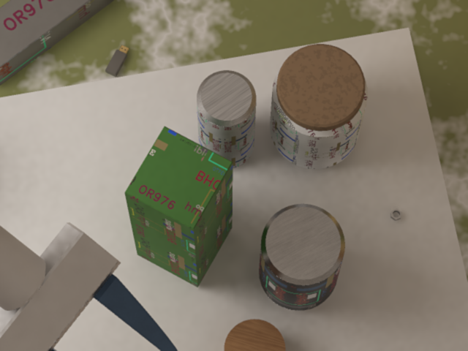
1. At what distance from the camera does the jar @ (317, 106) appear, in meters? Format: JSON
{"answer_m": 1.50}
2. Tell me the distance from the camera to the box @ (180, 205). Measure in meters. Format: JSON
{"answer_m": 1.38}
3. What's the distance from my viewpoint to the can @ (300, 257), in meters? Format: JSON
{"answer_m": 1.47}
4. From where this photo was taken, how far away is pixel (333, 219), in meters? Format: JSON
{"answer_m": 1.48}
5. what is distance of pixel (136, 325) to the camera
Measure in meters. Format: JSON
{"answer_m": 1.24}
